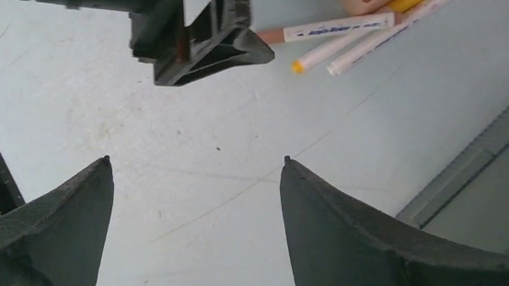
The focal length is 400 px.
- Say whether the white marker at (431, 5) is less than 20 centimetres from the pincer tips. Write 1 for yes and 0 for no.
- 0
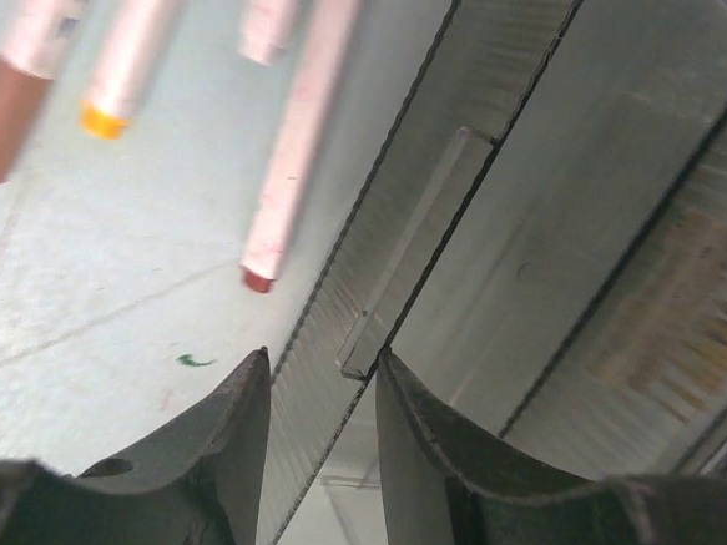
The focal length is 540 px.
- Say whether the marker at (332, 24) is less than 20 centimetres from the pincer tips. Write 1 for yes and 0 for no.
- 1
